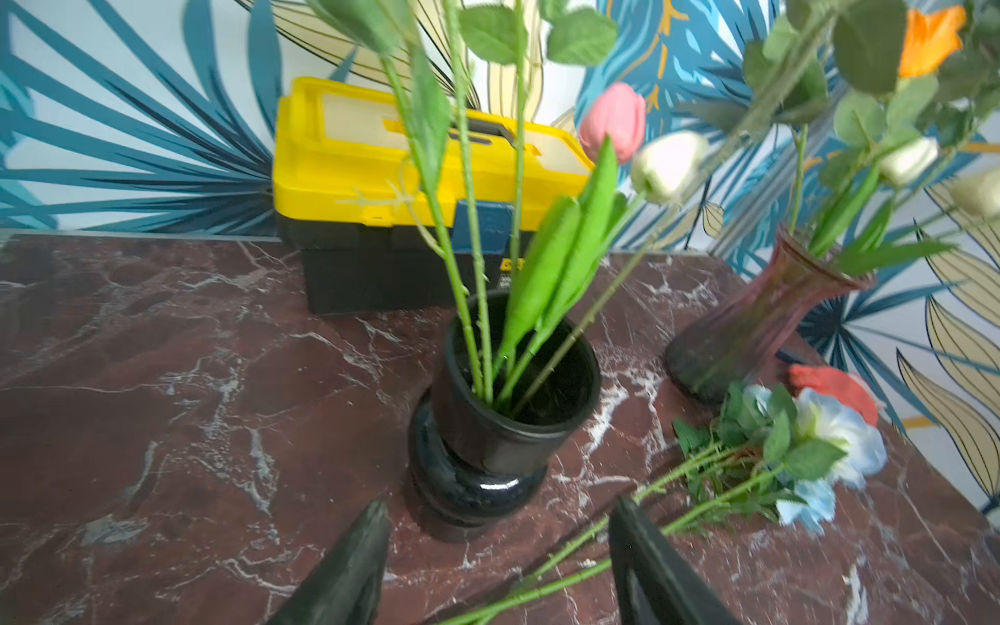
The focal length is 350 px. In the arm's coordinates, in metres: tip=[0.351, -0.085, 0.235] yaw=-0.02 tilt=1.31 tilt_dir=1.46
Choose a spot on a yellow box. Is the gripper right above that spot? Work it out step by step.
Yellow box: at (341, 163)
Where the gripper would land: below the picture
Offset right in the picture ≈ -0.116 m
Offset up in the picture ≈ 0.243 m
Picture right, in the arm's axes = (cos(yaw), sin(yaw)) = (cos(-0.02), sin(-0.02)) = (1.000, -0.020)
Picture up, in the arm's axes = (-sin(yaw), cos(yaw)) = (0.020, 1.000)
Move = offset right × picture right + offset up × picture up = -0.116 × (1.000, -0.020) + 0.243 × (0.020, 1.000) = (-0.111, 0.245) m
New position = tip + move = (0.351, -0.085) + (-0.111, 0.245) = (0.240, 0.160) m
Length of the move = √((-0.111)² + 0.245²) = 0.269 m
Lined up (within 0.02 m)? 0.269 ≥ 0.02, so no
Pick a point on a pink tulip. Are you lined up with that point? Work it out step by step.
Pink tulip: at (616, 115)
Where the gripper would land: below the picture
Offset right in the picture ≈ 0.054 m
Offset up in the picture ≈ 0.191 m
Picture right, in the arm's axes = (cos(yaw), sin(yaw)) = (cos(-0.02), sin(-0.02)) = (1.000, -0.020)
Picture up, in the arm's axes = (-sin(yaw), cos(yaw)) = (0.020, 1.000)
Move = offset right × picture right + offset up × picture up = 0.054 × (1.000, -0.020) + 0.191 × (0.020, 1.000) = (0.058, 0.190) m
New position = tip + move = (0.351, -0.085) + (0.058, 0.190) = (0.409, 0.105) m
Length of the move = √(0.058² + 0.190²) = 0.199 m
Lined up (within 0.02 m)? 0.199 ≥ 0.02, so no
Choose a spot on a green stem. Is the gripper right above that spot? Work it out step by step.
Green stem: at (779, 89)
Where the gripper would land: below the picture
Offset right in the picture ≈ 0.109 m
Offset up in the picture ≈ 0.153 m
Picture right, in the arm's axes = (cos(yaw), sin(yaw)) = (cos(-0.02), sin(-0.02)) = (1.000, -0.020)
Picture up, in the arm's axes = (-sin(yaw), cos(yaw)) = (0.020, 1.000)
Move = offset right × picture right + offset up × picture up = 0.109 × (1.000, -0.020) + 0.153 × (0.020, 1.000) = (0.112, 0.151) m
New position = tip + move = (0.351, -0.085) + (0.112, 0.151) = (0.463, 0.066) m
Length of the move = √(0.112² + 0.151²) = 0.188 m
Lined up (within 0.02 m)? 0.188 ≥ 0.02, so no
